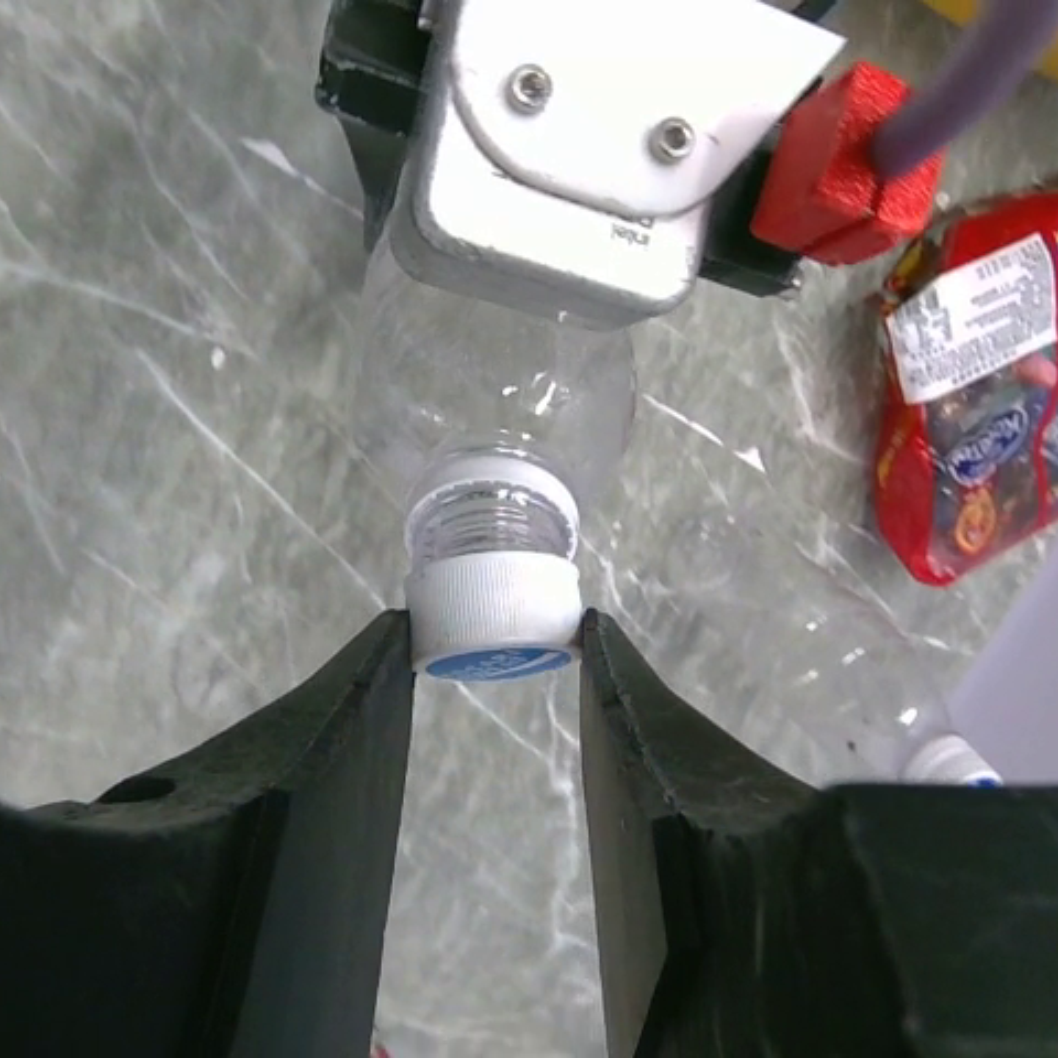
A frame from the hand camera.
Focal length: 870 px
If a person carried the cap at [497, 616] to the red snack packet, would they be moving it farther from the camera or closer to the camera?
farther
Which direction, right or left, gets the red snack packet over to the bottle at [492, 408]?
left
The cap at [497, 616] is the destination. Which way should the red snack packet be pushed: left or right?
left
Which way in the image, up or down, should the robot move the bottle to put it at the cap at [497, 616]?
down
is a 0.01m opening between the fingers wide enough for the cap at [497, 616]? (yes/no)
no
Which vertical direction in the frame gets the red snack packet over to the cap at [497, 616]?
down
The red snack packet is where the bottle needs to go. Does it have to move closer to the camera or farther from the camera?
farther
